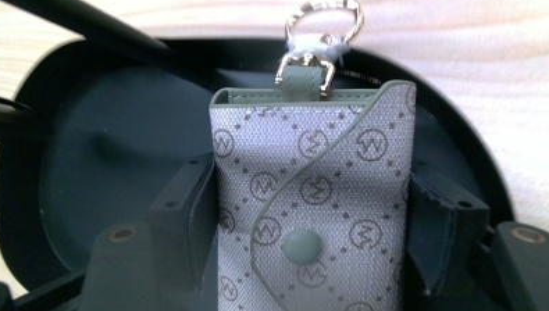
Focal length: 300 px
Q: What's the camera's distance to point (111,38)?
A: I'd say 5 inches.
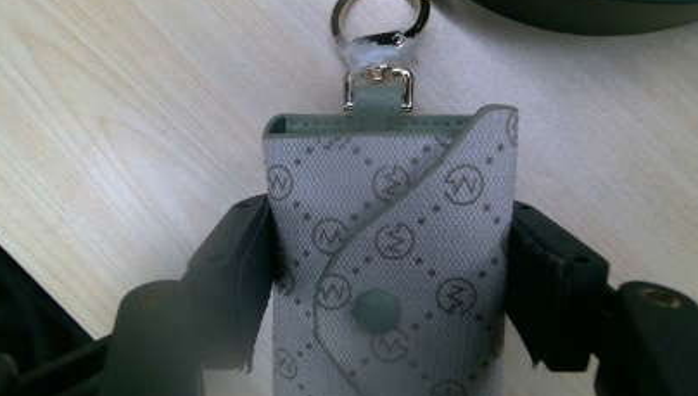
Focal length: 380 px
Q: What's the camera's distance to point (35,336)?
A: I'd say 7 inches.
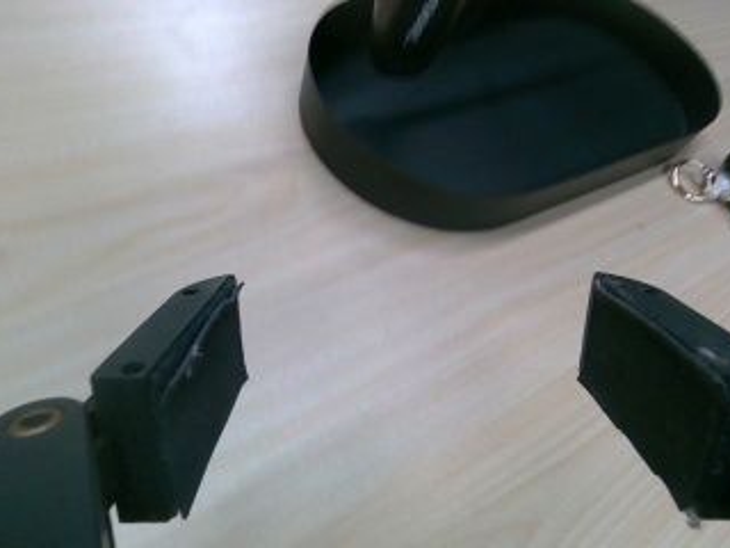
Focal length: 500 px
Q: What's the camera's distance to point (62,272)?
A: I'd say 7 inches.
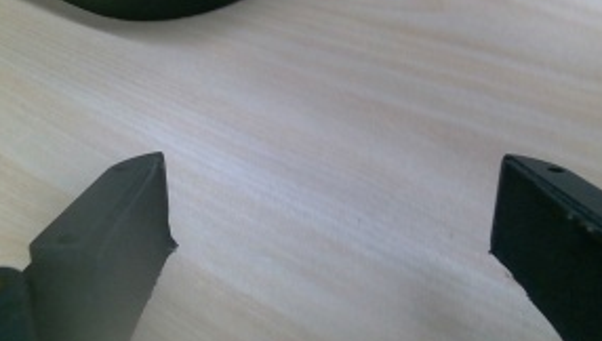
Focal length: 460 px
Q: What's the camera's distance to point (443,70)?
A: I'd say 7 inches.
